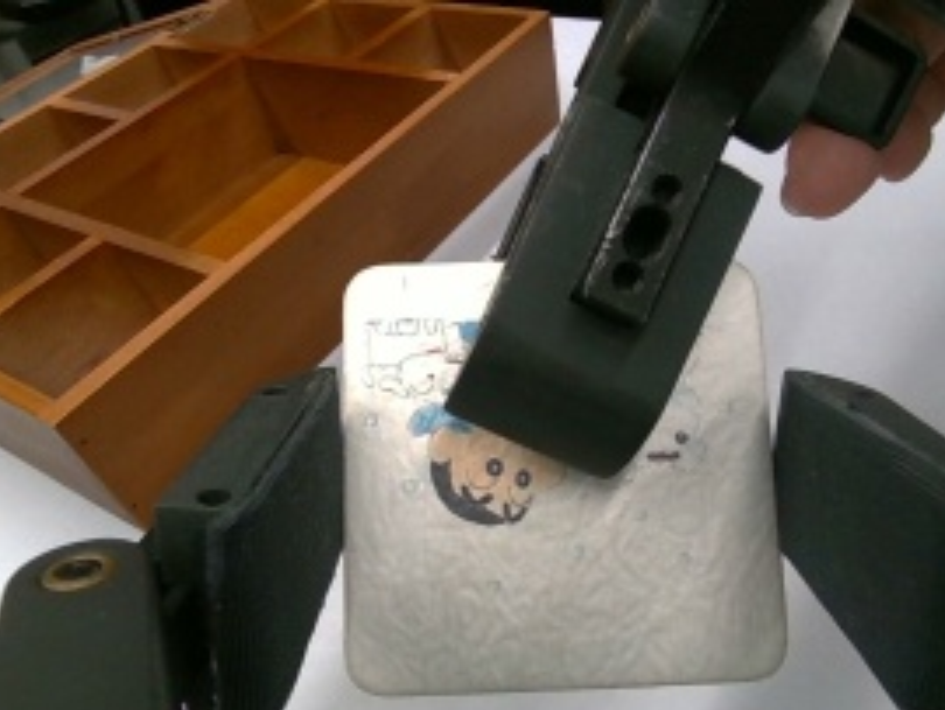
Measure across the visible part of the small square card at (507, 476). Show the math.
Physical size ≈ 5.2 cm
Endpoints: (347, 480), (767, 470)
Size in the image = sqrt((767 - 347)^2 + (480 - 470)^2) = 420 px
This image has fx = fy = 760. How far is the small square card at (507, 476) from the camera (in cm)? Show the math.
Distance from the camera = focal length * physical size / size in the image = 760 * 5.2 / 420 = 9.4 cm
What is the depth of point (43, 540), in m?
0.23
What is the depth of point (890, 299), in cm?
25.2
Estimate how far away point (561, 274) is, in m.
0.09
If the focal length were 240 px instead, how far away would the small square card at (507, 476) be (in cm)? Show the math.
Distance from the camera = focal length * physical size / size in the image = 240 * 5.2 / 420 = 3.0 cm
